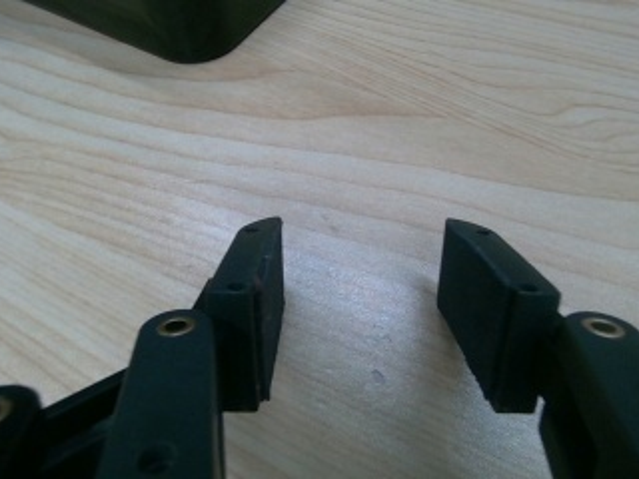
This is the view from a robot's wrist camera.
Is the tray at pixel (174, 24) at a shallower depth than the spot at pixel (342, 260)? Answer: no
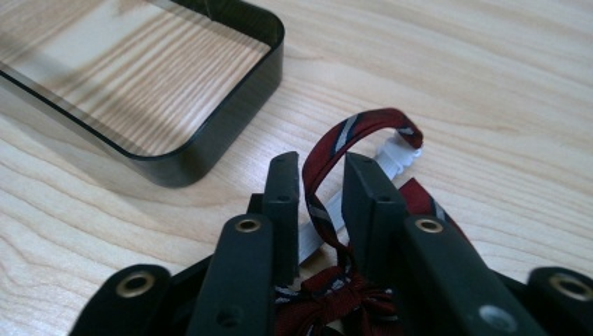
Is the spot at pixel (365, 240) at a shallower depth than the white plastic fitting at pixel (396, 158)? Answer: yes
